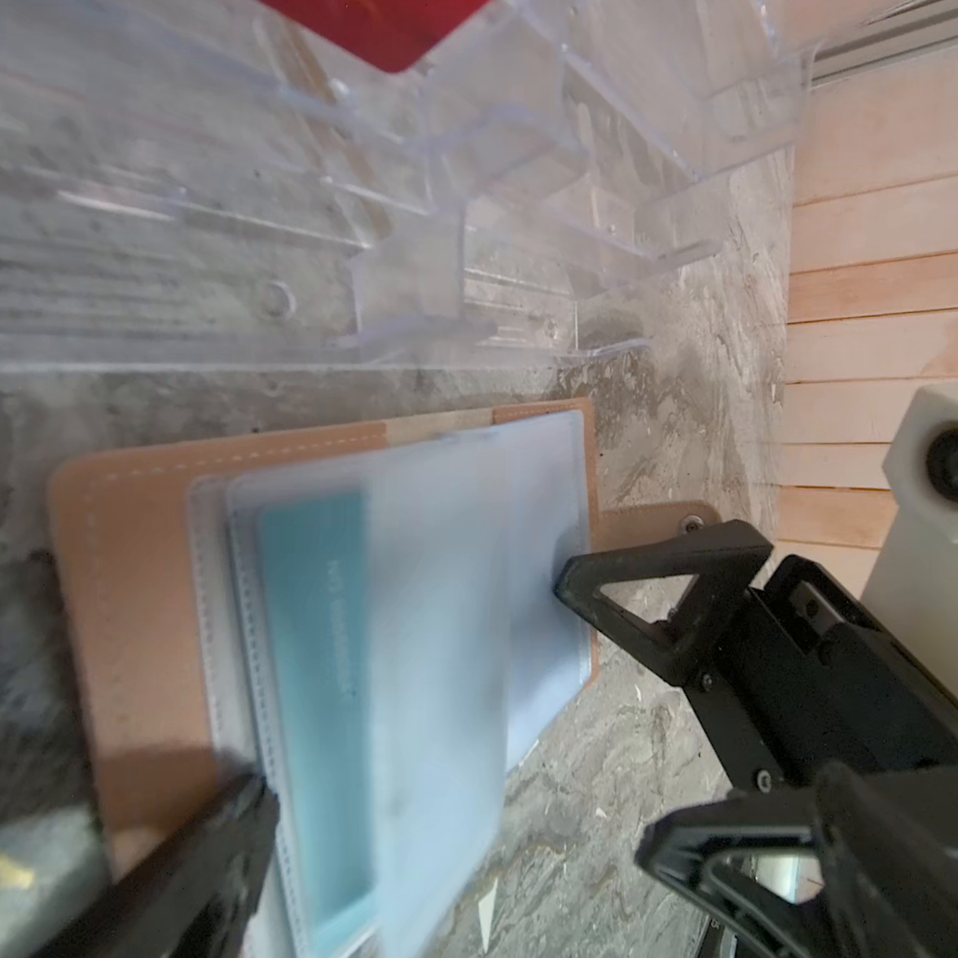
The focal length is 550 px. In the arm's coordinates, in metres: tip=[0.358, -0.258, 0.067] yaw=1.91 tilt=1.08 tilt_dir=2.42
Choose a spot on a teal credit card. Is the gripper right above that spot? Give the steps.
Teal credit card: pixel (315, 640)
Where the gripper would land: (369, 728)
Gap right in the image: about -0.014 m
Gap up in the image: about 0.022 m
Image right, in the arm's axes = (cos(yaw), sin(yaw)) = (cos(1.91), sin(1.91)) = (-0.333, 0.943)
Image up, in the arm's axes = (-sin(yaw), cos(yaw)) = (-0.943, -0.333)
Move = gap right * image right + gap up * image up = -0.014 * (-0.333, 0.943) + 0.022 * (-0.943, -0.333) = (-0.016, -0.021) m
Goal = tip + move = (0.358, -0.258) + (-0.016, -0.021) = (0.342, -0.279) m
Length of the move = sqrt((-0.016)^2 + (-0.021)^2) = 0.026 m
Lined up (within 0.02 m)? 0.026 >= 0.02, so no
